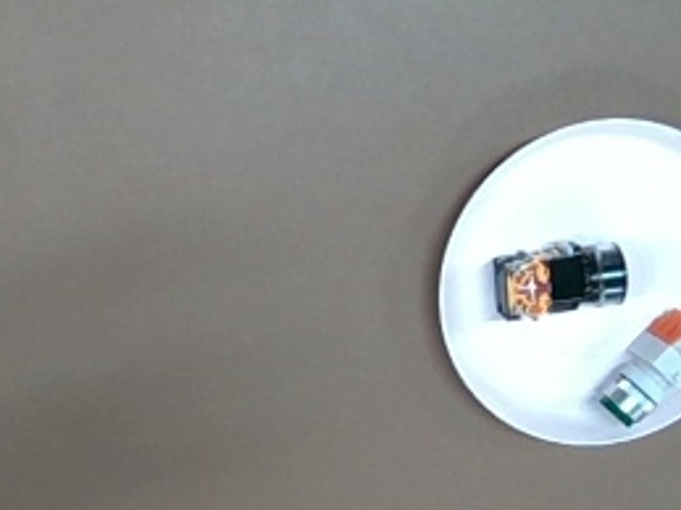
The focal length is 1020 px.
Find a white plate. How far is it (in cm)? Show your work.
Pixel: (632, 182)
Opposite edges: (603, 119), (603, 442)
Span in the image = 442 - 119 = 323 px
True span ~ 18.3 cm
Distance = focal length * true span / span in the image = 1020 * 18.3 / 323 = 57.8 cm
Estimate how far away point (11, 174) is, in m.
0.56
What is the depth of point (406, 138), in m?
0.56
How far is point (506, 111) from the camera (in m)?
0.56
